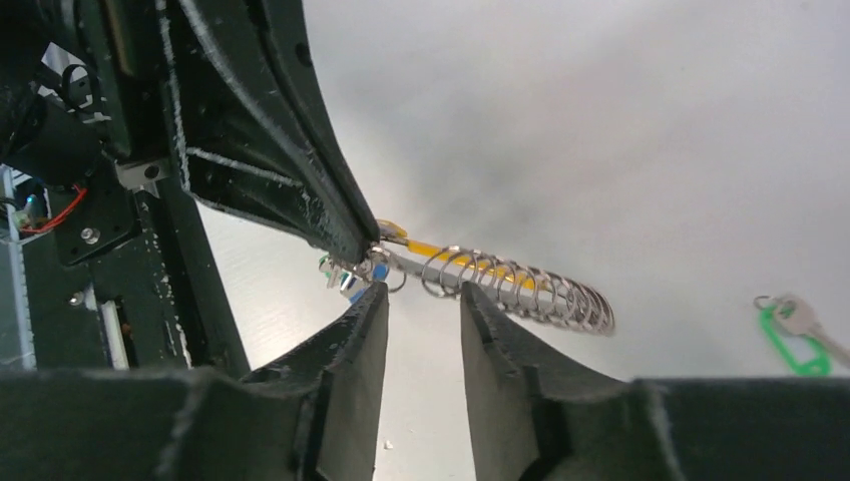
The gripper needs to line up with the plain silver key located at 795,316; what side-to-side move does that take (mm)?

right: 235

